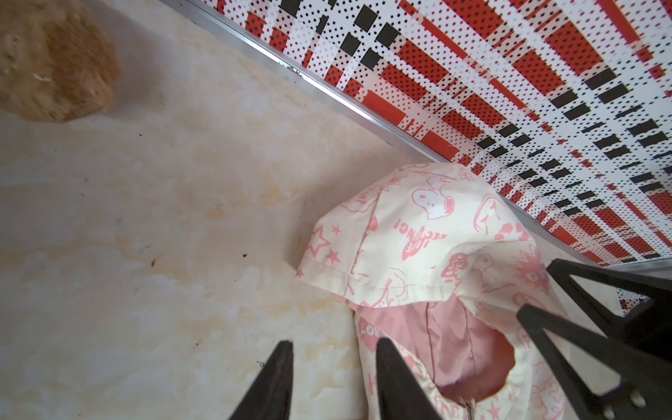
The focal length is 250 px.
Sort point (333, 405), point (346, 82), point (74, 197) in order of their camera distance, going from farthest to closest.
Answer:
point (346, 82), point (333, 405), point (74, 197)

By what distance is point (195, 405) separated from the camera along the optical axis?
6.10 inches

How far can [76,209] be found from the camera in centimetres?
15.8

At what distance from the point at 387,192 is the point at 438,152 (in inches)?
10.02

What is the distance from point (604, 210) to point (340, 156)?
0.526 m

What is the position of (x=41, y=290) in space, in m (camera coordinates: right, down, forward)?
(-0.167, 0.043, 0.139)

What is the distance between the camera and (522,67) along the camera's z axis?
297mm

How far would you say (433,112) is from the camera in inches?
14.80

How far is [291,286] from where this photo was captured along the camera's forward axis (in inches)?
8.26

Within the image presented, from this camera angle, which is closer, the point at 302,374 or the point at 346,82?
the point at 302,374

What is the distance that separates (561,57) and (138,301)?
1.476 ft

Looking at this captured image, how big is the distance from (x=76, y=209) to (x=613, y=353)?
34.1cm

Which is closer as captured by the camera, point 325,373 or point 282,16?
point 325,373

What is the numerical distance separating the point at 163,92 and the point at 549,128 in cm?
47.3

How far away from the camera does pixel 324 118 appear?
0.958 ft

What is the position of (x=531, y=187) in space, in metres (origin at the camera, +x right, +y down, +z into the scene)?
(0.360, -0.039, 0.464)

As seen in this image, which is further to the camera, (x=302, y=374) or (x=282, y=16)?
(x=282, y=16)

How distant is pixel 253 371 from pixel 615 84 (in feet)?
1.537

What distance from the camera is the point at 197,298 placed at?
174mm

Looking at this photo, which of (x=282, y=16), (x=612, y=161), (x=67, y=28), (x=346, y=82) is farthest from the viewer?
(x=612, y=161)

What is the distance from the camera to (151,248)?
0.170m

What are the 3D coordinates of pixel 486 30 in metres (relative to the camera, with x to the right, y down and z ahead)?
(0.163, -0.182, 0.273)

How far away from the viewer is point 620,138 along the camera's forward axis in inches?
13.73
